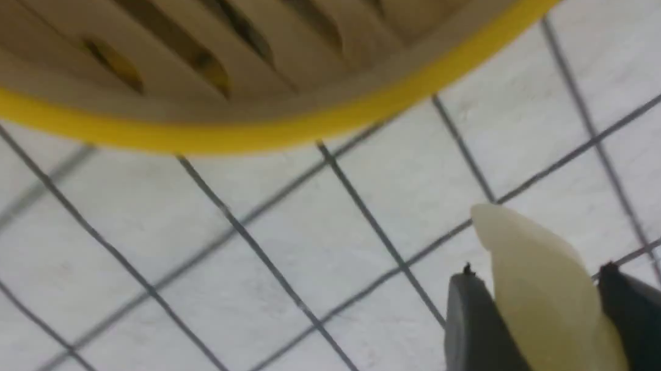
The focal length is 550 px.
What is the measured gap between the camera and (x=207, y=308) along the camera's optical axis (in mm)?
207

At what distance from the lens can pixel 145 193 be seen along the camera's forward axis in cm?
19.0

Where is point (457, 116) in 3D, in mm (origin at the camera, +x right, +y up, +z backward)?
(44, 24, -193)

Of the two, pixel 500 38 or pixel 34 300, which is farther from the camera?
pixel 34 300

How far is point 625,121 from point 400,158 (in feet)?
0.267

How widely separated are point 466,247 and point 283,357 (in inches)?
3.27

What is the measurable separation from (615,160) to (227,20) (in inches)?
5.77

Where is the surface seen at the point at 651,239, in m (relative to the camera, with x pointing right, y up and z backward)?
(0.125, -0.021, -0.218)

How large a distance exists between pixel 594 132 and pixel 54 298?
203 mm

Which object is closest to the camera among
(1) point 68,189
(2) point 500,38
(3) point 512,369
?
(3) point 512,369

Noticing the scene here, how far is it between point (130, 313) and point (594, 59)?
0.615 ft

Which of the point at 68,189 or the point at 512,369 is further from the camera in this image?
the point at 68,189

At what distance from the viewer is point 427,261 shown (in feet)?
0.692

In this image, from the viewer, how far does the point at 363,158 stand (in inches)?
7.66

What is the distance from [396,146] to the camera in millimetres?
194

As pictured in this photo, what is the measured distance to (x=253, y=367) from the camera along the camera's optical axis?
21.8 centimetres

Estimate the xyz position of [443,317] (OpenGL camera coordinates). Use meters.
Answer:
(0.044, -0.052, -0.220)

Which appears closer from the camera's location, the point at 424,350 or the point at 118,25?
the point at 118,25

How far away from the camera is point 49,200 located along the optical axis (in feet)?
0.615

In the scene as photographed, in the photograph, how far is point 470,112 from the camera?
19.3cm

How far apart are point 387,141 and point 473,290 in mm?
98

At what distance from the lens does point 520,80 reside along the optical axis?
0.625 feet

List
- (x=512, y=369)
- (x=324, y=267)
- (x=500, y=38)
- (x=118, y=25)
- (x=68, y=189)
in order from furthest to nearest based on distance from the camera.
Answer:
(x=324, y=267) → (x=68, y=189) → (x=118, y=25) → (x=500, y=38) → (x=512, y=369)
